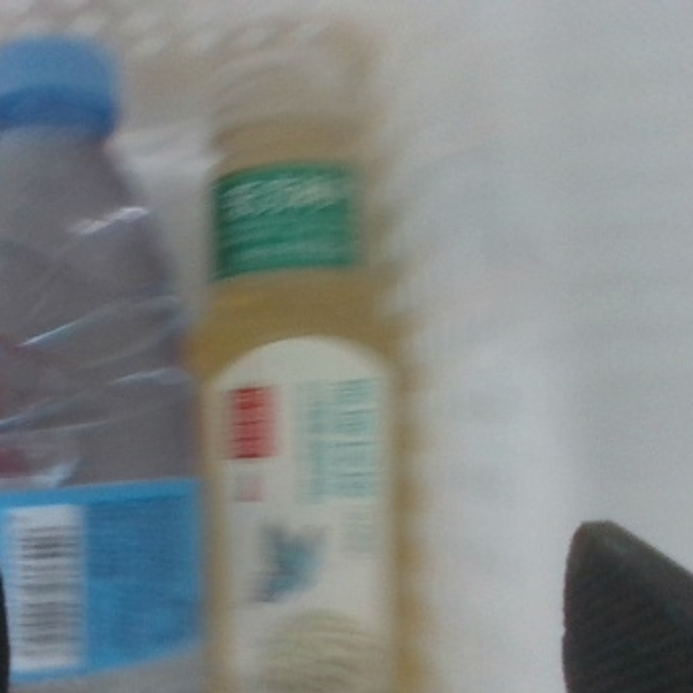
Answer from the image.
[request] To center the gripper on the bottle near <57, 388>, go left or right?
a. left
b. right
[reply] a
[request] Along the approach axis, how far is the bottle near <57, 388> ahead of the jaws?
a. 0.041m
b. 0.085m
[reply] b
